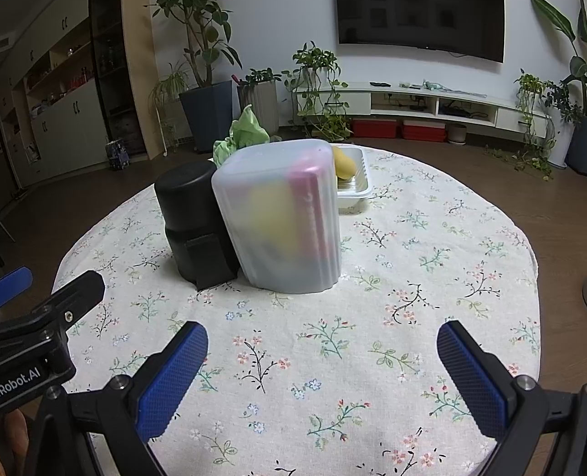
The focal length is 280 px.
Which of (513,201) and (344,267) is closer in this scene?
(344,267)

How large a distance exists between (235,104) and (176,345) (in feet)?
7.84

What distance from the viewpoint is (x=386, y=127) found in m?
1.88

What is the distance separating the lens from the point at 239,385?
198mm

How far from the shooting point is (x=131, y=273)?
0.32 m

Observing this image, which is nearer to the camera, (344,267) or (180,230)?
(180,230)

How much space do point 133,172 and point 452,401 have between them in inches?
99.35

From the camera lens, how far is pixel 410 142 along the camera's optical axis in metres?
1.86

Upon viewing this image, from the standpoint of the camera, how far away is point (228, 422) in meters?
0.17

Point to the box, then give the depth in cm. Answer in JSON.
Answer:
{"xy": [282, 219], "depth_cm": 22.7}

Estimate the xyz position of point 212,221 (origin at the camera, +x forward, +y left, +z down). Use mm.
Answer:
(267, 80, -17)

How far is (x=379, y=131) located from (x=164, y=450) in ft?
7.00

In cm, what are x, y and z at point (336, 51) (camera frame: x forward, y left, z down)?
(175.6, -28.7, -142.2)

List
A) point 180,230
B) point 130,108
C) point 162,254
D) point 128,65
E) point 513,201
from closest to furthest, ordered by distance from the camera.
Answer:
1. point 180,230
2. point 162,254
3. point 513,201
4. point 128,65
5. point 130,108

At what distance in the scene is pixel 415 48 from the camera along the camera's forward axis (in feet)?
5.28

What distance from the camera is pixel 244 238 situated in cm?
24.6

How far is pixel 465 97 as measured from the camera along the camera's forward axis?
1524 millimetres

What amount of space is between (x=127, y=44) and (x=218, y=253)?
8.322 feet
